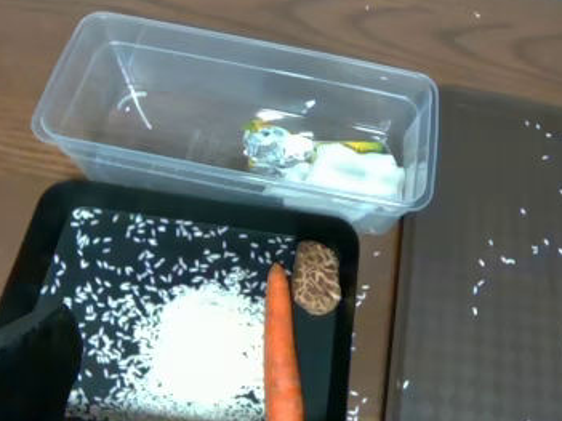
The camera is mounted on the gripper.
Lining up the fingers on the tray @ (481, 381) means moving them 13 cm to the right and 30 cm down.
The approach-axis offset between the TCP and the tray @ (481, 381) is 24 cm.
